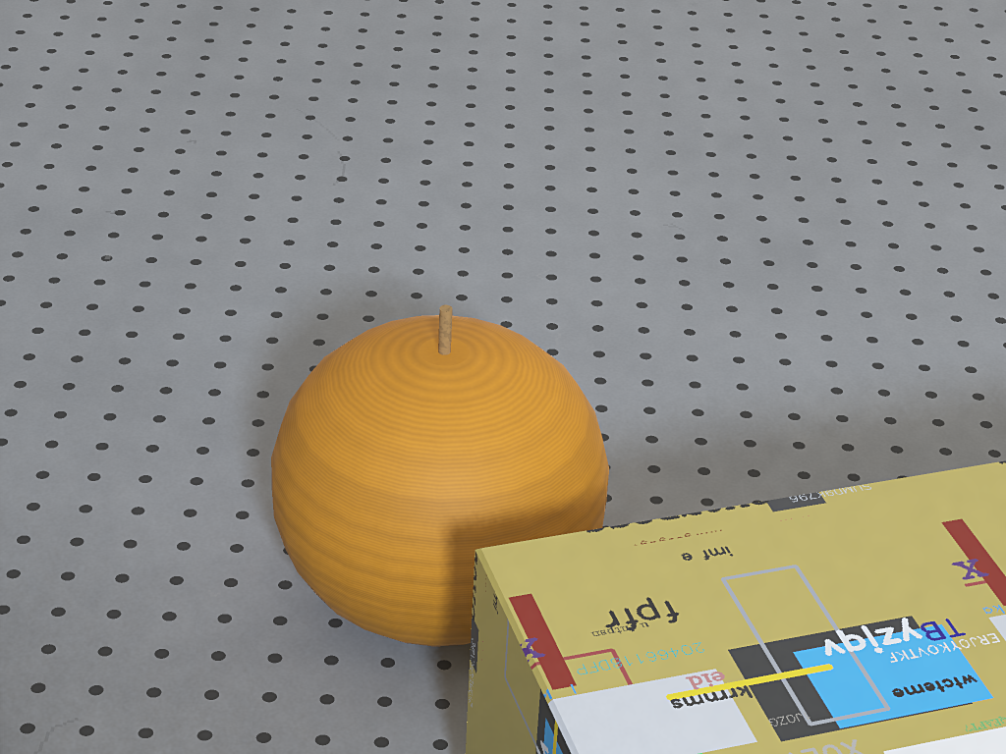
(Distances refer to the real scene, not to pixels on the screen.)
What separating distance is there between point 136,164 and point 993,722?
0.340m

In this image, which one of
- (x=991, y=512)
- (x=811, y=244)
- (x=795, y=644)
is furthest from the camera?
(x=811, y=244)

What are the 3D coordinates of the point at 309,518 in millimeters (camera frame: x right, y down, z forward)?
(-38, 28, 435)

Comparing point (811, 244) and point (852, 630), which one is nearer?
point (852, 630)

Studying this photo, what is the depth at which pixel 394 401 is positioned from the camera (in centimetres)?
43.0

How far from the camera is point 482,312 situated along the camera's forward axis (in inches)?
22.37

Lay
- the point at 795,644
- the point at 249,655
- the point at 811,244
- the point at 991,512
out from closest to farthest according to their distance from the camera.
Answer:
the point at 795,644, the point at 991,512, the point at 249,655, the point at 811,244

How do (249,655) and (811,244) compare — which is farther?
(811,244)

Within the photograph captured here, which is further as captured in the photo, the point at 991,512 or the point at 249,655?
the point at 249,655

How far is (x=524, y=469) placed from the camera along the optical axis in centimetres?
42.8

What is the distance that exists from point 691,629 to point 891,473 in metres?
0.159

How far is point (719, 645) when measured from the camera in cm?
37.1

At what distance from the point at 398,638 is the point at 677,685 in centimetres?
9.7

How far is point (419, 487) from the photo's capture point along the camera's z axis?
42.4 centimetres

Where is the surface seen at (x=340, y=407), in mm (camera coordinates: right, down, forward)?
(-32, 6, 434)

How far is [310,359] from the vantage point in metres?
0.548

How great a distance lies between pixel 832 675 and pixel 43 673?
0.171 metres

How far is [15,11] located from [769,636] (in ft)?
1.349

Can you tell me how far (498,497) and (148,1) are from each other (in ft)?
1.096

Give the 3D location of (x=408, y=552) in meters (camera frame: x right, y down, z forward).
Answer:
(-0.018, 0.034, 0.427)

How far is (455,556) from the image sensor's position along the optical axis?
1.400ft

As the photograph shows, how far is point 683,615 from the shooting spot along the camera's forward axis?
0.377m

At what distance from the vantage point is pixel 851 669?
0.367 m
